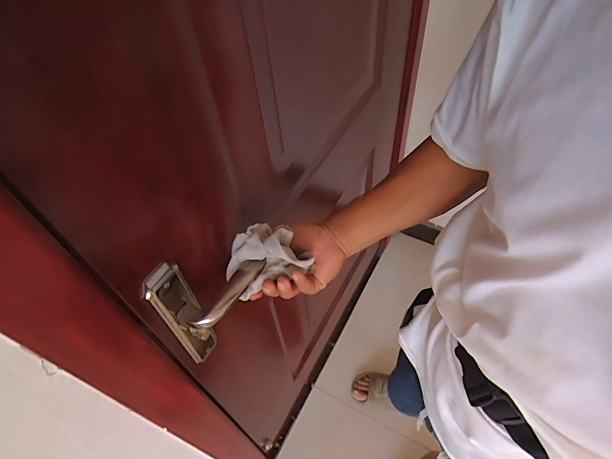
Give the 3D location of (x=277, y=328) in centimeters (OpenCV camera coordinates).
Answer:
(-10.6, 36.3, 139.9)

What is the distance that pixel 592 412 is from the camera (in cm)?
26.4

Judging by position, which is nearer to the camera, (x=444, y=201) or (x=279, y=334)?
(x=444, y=201)

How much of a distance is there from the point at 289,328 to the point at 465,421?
1068mm

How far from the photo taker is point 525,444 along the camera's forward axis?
1.100ft

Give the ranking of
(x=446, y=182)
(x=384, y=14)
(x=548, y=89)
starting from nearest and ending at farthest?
1. (x=548, y=89)
2. (x=446, y=182)
3. (x=384, y=14)

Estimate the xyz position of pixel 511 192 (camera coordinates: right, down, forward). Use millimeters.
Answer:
(155, -28, 285)

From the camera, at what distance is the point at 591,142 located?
0.22m

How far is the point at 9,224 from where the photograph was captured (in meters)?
0.25

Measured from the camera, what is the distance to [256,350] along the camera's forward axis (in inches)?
53.15

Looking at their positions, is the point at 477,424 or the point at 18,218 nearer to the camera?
the point at 18,218

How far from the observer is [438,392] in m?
0.43

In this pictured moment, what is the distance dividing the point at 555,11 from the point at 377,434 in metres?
1.30

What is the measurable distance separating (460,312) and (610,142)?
7.82 inches

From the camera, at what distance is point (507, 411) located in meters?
0.34

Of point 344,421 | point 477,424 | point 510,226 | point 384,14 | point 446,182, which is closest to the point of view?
point 510,226

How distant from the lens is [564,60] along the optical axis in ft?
0.78

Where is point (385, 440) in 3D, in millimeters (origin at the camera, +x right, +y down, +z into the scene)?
(259, 690, 1242)

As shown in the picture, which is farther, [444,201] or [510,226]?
[444,201]

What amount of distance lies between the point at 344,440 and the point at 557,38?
1.29 meters

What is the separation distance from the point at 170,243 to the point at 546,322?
43.4 cm

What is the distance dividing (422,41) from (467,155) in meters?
0.68

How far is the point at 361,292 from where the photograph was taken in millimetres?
1494
